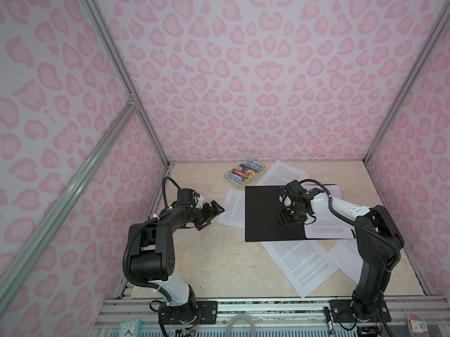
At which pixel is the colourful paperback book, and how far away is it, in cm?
(245, 170), 115.5 cm
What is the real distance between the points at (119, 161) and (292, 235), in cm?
80.4
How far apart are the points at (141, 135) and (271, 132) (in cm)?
64.9
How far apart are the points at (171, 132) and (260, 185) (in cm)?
54.7
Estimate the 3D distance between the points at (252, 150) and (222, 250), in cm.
58.2
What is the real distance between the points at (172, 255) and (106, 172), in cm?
51.3
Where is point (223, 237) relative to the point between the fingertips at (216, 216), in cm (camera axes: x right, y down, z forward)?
3.4, 9.3, -2.1
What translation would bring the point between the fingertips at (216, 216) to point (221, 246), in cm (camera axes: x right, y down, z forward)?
2.9, 12.3, -4.8
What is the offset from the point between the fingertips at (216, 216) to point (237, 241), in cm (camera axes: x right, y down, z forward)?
9.6, 10.7, -3.5
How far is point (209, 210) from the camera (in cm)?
85.6
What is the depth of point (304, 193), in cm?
71.5
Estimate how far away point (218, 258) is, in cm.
88.2
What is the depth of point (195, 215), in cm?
81.6
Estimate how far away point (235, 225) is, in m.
0.973
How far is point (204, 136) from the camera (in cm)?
114.1
